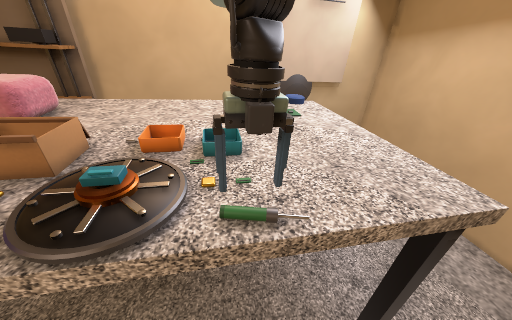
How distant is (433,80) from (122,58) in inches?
91.42

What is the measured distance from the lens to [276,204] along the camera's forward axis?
1.327 feet

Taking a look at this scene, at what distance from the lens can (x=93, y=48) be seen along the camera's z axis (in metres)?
1.437

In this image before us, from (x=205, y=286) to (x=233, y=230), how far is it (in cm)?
82.5

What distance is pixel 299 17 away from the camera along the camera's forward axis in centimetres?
154.6

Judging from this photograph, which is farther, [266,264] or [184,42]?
[184,42]

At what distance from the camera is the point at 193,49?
156.1cm

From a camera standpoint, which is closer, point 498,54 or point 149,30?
point 498,54

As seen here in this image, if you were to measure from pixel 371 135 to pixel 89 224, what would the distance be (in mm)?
873

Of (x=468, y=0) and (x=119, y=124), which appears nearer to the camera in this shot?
(x=119, y=124)

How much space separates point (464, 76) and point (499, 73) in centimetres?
16.8

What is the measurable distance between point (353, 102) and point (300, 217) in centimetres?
207.5

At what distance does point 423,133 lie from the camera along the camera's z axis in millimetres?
1555

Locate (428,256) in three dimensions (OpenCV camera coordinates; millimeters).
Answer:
(452, 253, 521)

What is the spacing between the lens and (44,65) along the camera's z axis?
135.2 cm

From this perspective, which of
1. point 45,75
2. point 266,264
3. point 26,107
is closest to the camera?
point 26,107

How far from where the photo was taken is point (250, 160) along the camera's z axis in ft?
1.822

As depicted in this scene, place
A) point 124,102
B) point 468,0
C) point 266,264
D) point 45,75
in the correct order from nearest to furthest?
point 124,102 → point 266,264 → point 468,0 → point 45,75

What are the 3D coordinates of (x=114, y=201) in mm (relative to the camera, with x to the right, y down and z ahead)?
(-244, 72, 343)

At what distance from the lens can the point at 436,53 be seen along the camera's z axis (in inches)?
56.55

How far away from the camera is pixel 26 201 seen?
1.129ft

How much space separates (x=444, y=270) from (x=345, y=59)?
5.494ft

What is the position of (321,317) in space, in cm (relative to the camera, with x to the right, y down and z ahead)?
(29.1, 69.9, 88.2)
